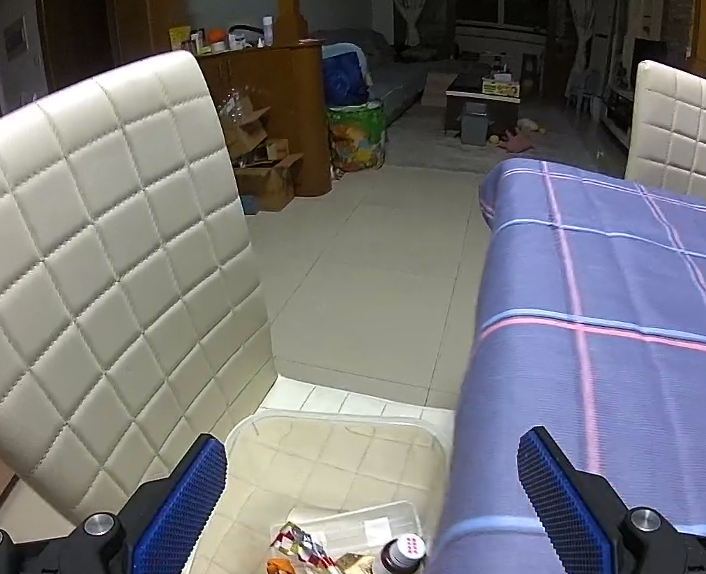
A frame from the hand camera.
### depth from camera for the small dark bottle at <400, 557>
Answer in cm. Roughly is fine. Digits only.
36

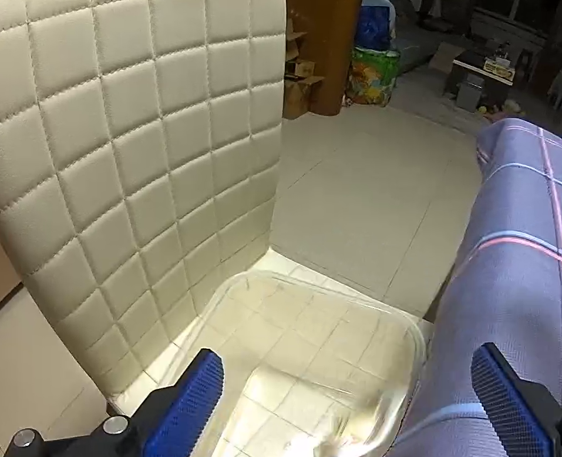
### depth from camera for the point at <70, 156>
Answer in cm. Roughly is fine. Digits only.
27

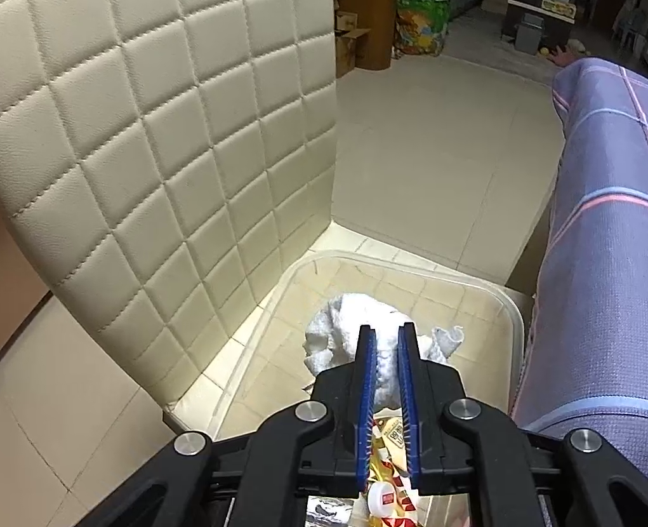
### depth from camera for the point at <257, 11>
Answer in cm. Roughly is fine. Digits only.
31

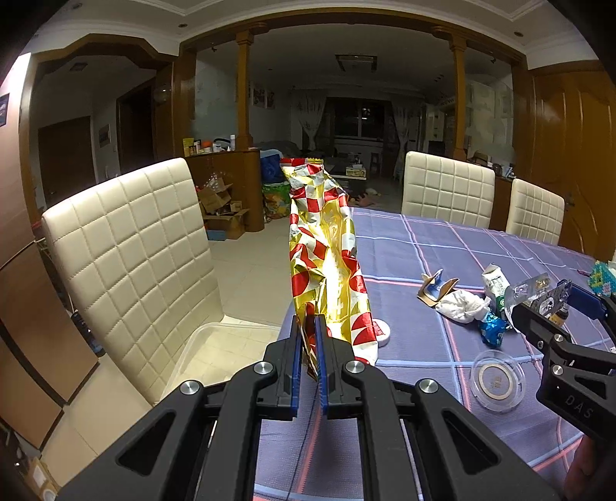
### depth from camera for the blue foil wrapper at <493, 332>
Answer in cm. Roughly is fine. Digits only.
23

